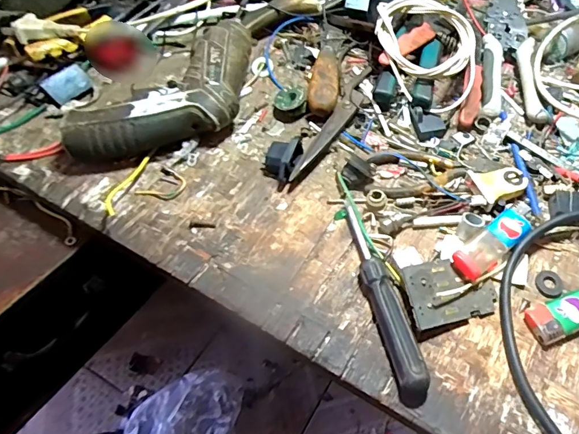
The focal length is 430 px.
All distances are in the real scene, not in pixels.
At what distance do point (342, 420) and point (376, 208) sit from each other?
33.83 inches

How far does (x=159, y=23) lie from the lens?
1.476 feet

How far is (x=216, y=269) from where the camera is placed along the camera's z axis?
1.063ft

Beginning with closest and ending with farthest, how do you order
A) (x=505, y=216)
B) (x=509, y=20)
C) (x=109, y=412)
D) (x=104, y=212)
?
(x=505, y=216), (x=104, y=212), (x=509, y=20), (x=109, y=412)

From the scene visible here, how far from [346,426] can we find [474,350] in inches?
33.55

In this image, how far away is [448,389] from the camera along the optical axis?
0.857 feet

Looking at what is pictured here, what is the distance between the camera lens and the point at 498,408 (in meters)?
0.25

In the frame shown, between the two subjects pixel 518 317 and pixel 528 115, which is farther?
pixel 528 115

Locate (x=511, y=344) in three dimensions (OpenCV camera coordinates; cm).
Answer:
(14.5, 8.3, 26.6)

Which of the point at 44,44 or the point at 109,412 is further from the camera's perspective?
the point at 109,412

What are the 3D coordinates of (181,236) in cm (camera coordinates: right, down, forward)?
(-7.5, 1.2, 34.1)

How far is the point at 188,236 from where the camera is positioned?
13.41 inches

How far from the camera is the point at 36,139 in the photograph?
401 millimetres

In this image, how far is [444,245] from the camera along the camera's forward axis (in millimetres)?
308

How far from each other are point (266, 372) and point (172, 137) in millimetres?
855

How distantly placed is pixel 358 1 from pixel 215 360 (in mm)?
942

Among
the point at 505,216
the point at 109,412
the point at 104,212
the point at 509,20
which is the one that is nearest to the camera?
the point at 505,216

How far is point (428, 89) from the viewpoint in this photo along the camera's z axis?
35.7cm

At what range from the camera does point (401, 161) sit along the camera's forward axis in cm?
34.8

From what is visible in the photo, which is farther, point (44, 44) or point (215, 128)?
point (44, 44)

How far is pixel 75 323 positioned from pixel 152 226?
19.0 centimetres

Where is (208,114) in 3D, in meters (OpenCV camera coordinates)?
(-0.062, -0.084, 0.358)

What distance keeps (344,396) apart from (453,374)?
33.67 inches
